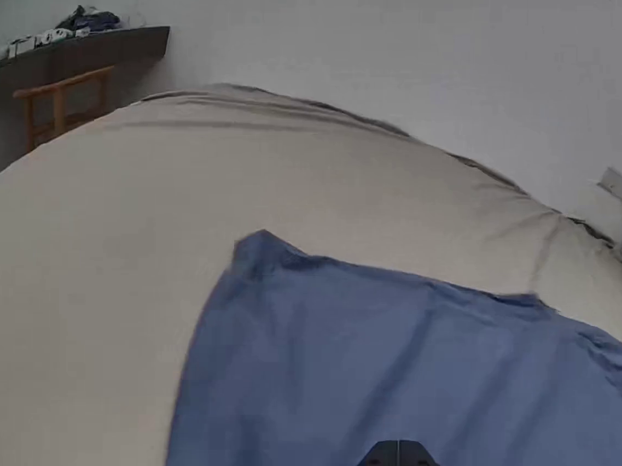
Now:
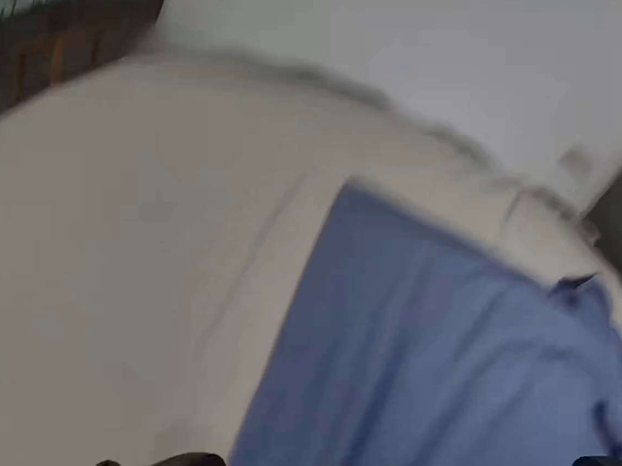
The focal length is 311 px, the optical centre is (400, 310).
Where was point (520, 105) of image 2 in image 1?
[550, 127]
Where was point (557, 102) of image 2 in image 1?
[590, 122]
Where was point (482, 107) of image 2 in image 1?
[509, 131]
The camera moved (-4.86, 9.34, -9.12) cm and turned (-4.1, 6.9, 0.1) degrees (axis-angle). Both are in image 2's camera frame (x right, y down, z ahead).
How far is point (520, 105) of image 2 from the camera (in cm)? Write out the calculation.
In image 1: (550, 127)
Lens distortion: too large to triangulate
Depth: about 105.5 cm
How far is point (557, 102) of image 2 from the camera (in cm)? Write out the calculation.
In image 1: (590, 122)
Lens distortion: too large to triangulate
Depth: about 103.1 cm
